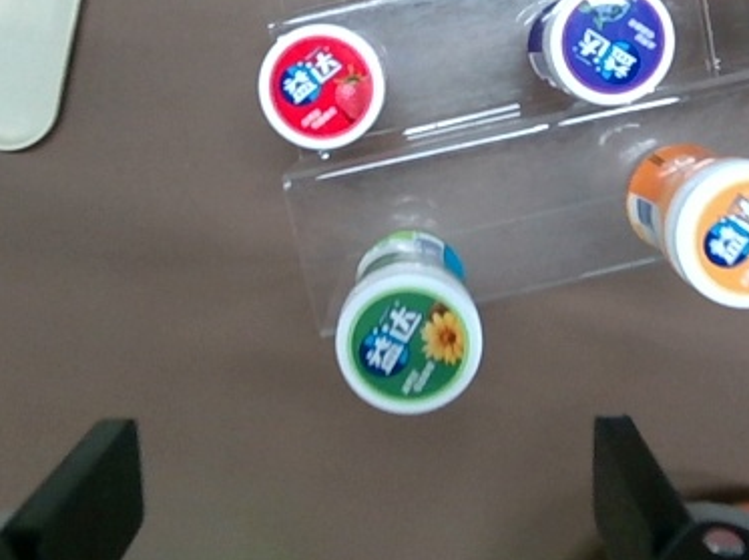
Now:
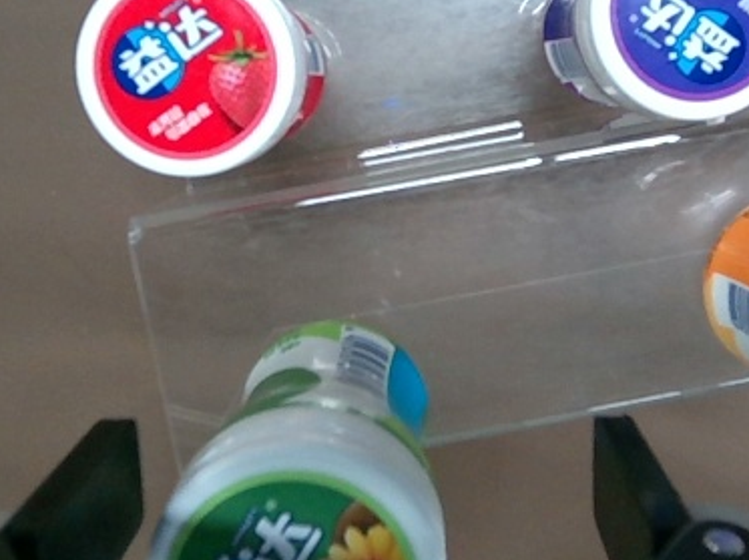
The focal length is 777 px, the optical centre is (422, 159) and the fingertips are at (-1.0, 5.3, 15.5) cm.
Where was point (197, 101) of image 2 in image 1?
[328, 105]
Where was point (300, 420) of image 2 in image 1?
[404, 267]
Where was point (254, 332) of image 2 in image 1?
[359, 242]
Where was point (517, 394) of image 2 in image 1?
[518, 271]
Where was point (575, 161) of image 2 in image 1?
[547, 130]
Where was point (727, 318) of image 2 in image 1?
[637, 218]
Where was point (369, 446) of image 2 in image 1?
[440, 278]
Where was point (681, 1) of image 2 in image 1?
[602, 37]
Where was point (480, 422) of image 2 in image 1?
[497, 289]
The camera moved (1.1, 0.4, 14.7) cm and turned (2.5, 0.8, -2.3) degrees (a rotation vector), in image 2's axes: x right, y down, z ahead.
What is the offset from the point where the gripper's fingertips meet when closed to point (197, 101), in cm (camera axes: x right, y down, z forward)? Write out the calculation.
Match in image 1: (328, 105)
Lens distortion: small
With the camera's turn undone = (328, 105) rotated by (-2.5, -0.8, 2.3) degrees = (319, 135)
Shift in x = 319 - 197 = 122 px
Pixels from centre = 319 - 422 = -103 px
Depth = (focal length * move right - pixels from centre * move ahead) / shift = (777 * 1.1 - (-103) * 14.7) / 122 = (854.7 - (-1514.1)) / 122 = 2368.8 / 122 = 19.4 cm
Right of the camera = (x - centre x) * depth / focal length = (197 - 422) * 19.4 / 777 = -5.6 cm
Down from the camera = (y - centre y) * depth / focal length = (101 - 159) * 19.4 / 777 = -1.4 cm
From the fingertips = (right, down, depth) - fingertips = (-5.6, -1.4, 19.4) - (-1.0, 5.3, 15.5) = (-4.6, -6.7, 3.9) cm
Is that point where the fingertips would close? no
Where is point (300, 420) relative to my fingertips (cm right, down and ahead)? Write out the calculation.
Match in image 1: (404, 267)
Lens distortion: small
With the camera's turn undone = (404, 267) rotated by (-2.5, -0.8, 2.3) degrees = (388, 301)
Shift in y = 301 - 420 = -119 px
Pixels from centre = 301 - 159 = 142 px
Depth = (focal length * move down - pixels from centre * move ahead) / shift = (777 * 0.4 - 142 * 14.7) / (-119) = (310.8 - 2087.4) / (-119) = -1776.6 / (-119) = 14.9 cm
Right of the camera = (x - centre x) * depth / focal length = (300 - 422) * 14.9 / 777 = -2.3 cm
Down from the camera = (y - centre y) * depth / focal length = (420 - 159) * 14.9 / 777 = 5.0 cm
From the fingertips = (right, down, depth) - fingertips = (-2.3, 5.0, 14.9) - (-1.0, 5.3, 15.5) = (-1.3, -0.3, -0.6) cm
Is that point where the fingertips would close? yes
